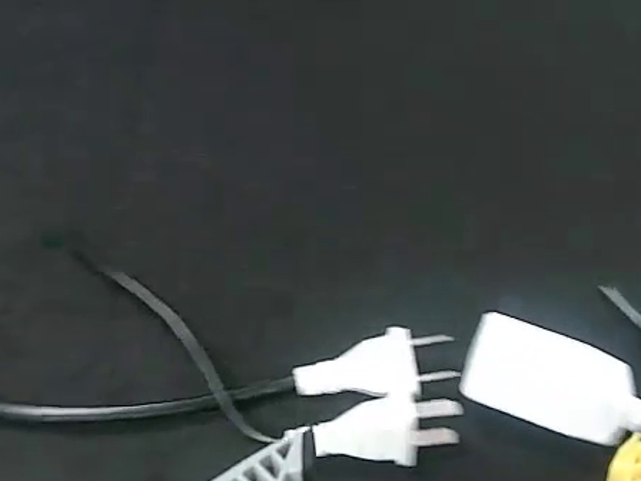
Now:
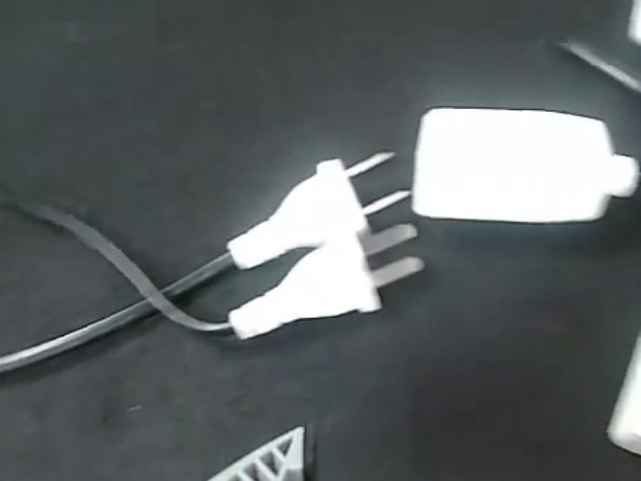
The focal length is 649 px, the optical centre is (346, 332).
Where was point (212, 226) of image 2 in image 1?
[286, 353]
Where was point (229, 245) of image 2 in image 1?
[295, 371]
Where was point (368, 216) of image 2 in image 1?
[421, 383]
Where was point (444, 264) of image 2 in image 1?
[477, 445]
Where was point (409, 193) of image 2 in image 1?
[459, 375]
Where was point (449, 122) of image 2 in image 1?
[504, 326]
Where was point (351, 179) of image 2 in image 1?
[413, 348]
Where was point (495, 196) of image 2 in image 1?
[532, 399]
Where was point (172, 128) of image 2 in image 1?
[273, 260]
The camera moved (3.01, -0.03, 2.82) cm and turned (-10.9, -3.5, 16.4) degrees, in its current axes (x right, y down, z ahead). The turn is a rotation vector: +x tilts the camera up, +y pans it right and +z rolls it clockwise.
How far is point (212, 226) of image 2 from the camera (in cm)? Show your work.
Match in image 1: (286, 353)
Lens distortion: small
Without the rotation = (286, 353) rotated by (10.9, 3.5, -16.4) degrees = (316, 241)
Parallax in x = 316 − 212 = 104 px
Pixels from centre = 316 − 346 = -30 px
Depth = (focal length × move right − pixels from centre × move ahead) ÷ parallax = (649 × 3.01 − (-30) × 2.82) ÷ 104 = (1953.49 − (-84.6)) ÷ 104 = 2038.09 ÷ 104 = 19.6 cm
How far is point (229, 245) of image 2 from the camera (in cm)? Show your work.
Match in image 1: (295, 371)
Lens distortion: small
Without the rotation = (295, 371) rotated by (10.9, 3.5, -16.4) degrees = (330, 256)
Parallax in x = 330 − 229 = 101 px
Pixels from centre = 330 − 346 = -16 px
Depth = (focal length × move right − pixels from centre × move ahead) ÷ parallax = (649 × 3.01 − (-16) × 2.82) ÷ 101 = (1953.49 − (-45.12)) ÷ 101 = 1998.61 ÷ 101 = 19.8 cm
